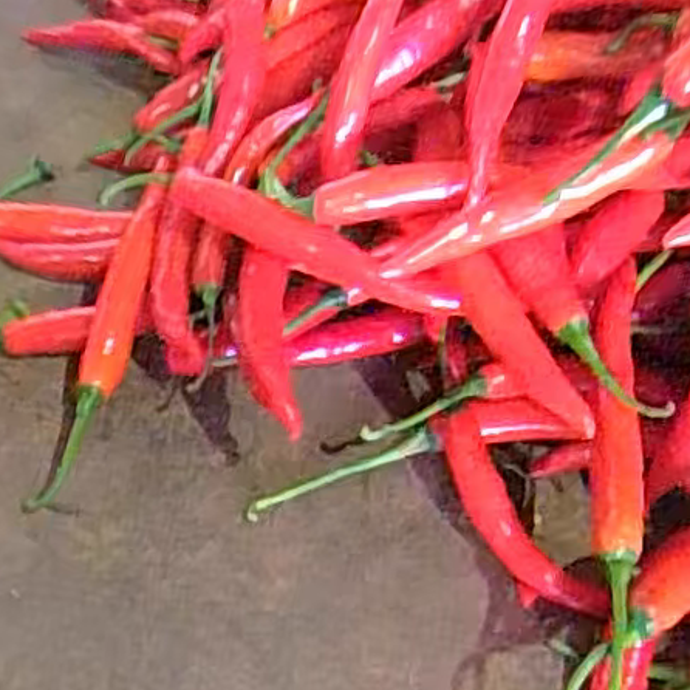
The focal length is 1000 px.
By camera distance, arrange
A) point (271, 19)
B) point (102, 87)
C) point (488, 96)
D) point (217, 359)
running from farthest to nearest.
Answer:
1. point (102, 87)
2. point (271, 19)
3. point (217, 359)
4. point (488, 96)

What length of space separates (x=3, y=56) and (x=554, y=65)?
0.365m

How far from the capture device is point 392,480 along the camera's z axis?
16.87 inches

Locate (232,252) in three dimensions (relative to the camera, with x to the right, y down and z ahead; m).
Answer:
(-0.050, -0.041, 0.440)

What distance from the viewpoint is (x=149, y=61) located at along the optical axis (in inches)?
22.29

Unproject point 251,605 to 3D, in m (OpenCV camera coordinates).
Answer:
(-0.037, 0.102, 0.394)

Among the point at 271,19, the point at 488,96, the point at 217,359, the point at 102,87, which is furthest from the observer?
the point at 102,87

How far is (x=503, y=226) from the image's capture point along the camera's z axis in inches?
15.06

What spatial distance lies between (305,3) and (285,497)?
0.756ft

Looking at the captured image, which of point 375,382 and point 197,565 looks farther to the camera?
point 375,382

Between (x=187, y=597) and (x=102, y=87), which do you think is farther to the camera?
(x=102, y=87)

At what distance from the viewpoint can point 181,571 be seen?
0.402m

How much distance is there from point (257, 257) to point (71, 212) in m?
0.133

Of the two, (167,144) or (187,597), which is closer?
(187,597)

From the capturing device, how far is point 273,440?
44.0 cm

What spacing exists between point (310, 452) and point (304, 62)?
18.0cm

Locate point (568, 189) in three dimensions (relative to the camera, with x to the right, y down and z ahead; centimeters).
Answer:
(8.4, -5.8, 37.2)

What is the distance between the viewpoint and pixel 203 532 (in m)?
0.411

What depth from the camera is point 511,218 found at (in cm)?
38.2

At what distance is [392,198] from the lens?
39.4 cm

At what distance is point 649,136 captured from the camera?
0.363 metres

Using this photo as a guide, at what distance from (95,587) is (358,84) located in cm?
23.2

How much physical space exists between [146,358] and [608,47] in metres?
0.247
